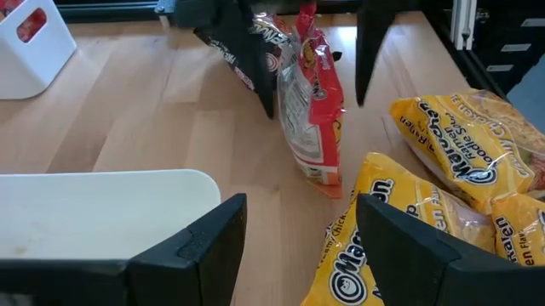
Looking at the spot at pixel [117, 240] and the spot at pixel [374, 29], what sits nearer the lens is the spot at pixel [374, 29].
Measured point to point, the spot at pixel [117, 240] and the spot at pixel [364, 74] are 9 inches apart.
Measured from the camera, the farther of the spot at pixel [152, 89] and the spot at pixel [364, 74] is the spot at pixel [152, 89].
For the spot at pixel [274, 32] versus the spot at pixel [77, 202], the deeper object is the spot at pixel [274, 32].
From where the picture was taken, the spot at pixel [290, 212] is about 10 inches away.
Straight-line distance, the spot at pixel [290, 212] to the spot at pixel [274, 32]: 9 inches.
